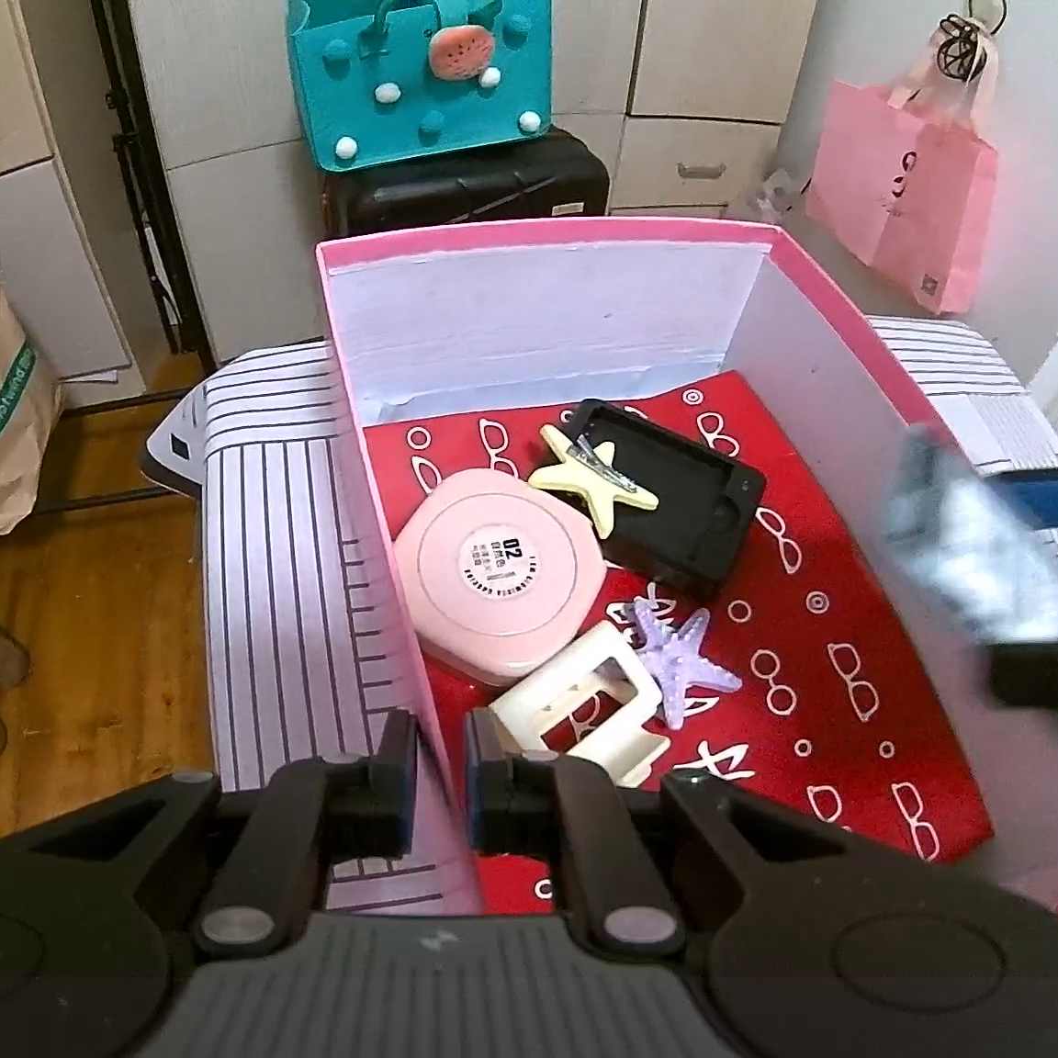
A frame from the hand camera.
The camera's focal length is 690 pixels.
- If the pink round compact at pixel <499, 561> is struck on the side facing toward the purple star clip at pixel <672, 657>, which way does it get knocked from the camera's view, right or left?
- left
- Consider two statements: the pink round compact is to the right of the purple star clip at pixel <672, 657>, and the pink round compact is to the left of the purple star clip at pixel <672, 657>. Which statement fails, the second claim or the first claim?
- the first claim
